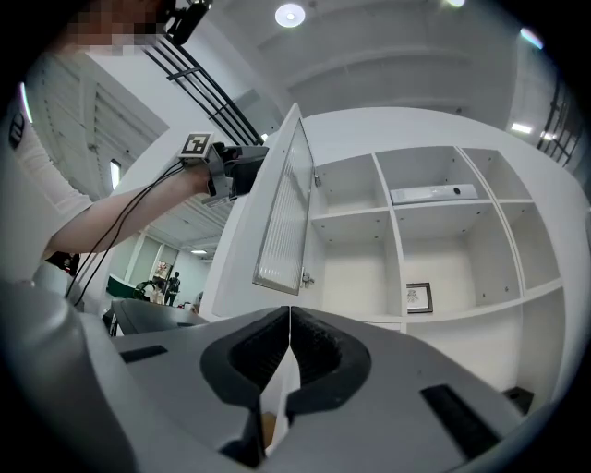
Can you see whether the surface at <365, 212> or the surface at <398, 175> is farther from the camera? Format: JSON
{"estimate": "surface at <398, 175>"}
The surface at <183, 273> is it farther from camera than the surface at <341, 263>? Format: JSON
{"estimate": true}
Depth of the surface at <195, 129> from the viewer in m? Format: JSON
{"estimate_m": 0.998}
